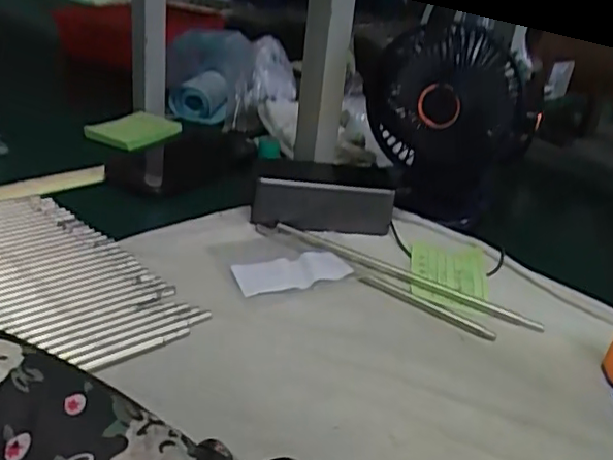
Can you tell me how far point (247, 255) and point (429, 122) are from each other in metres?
0.232

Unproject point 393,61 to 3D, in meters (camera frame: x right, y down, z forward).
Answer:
(0.082, -0.159, 0.607)

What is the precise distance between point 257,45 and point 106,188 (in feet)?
1.020

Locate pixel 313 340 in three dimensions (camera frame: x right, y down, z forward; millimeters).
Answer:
(5, 75, 432)

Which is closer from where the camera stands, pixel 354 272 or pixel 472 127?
pixel 354 272

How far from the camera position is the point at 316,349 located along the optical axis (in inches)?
16.70

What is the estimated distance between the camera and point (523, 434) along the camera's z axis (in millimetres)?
391

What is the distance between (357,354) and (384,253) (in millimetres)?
162

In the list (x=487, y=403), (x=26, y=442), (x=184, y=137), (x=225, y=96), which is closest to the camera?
(x=26, y=442)

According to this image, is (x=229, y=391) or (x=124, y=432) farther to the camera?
(x=229, y=391)

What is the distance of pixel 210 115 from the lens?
2.875 ft

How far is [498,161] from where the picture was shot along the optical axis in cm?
64.2

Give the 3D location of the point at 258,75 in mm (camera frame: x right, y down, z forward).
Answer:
(-62, -199, 830)

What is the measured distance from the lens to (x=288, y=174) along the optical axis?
573mm

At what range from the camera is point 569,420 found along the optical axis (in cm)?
40.8

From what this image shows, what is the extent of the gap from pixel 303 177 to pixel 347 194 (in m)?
0.042

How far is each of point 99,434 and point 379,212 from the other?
1.352 feet

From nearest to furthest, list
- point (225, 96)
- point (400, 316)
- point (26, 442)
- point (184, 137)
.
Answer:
point (26, 442) → point (400, 316) → point (184, 137) → point (225, 96)

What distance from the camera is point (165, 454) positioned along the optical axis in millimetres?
223

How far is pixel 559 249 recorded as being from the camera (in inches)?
38.29

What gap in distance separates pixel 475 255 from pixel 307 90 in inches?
8.81

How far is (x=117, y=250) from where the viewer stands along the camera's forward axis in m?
0.520

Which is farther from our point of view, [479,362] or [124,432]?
[479,362]
